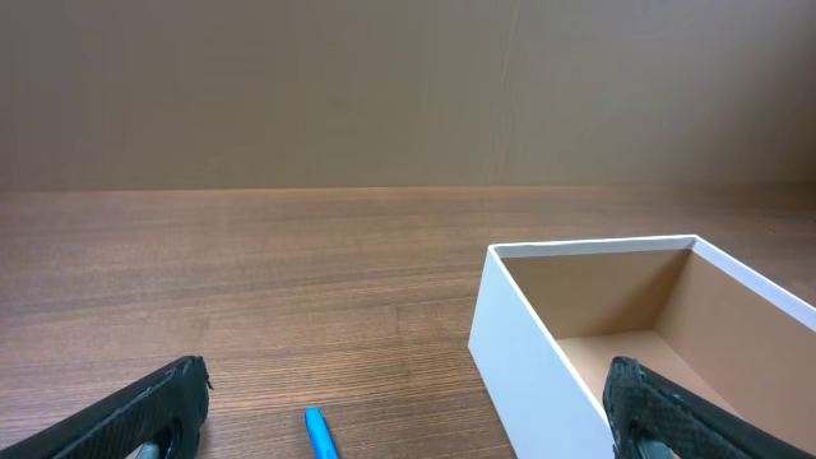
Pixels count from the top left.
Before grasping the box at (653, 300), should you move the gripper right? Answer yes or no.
Yes.
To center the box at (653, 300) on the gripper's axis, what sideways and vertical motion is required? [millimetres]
216 mm right, 142 mm down.
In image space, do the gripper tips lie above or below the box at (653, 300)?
Below.
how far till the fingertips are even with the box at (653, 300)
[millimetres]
Roughly 228 mm.
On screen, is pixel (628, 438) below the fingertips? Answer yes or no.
Yes.
